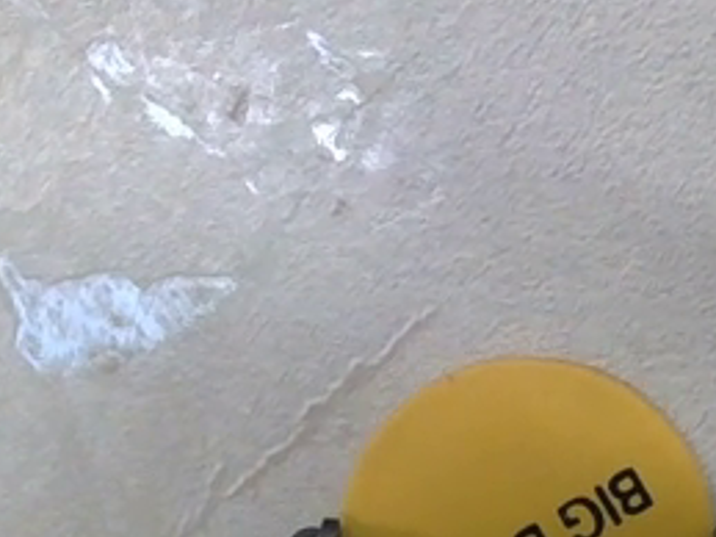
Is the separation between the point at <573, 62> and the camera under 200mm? Yes
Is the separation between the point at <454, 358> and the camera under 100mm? No
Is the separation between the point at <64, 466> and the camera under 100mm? No
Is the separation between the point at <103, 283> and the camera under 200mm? Yes
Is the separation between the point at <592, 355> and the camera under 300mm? Yes
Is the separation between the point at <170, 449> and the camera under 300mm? Yes
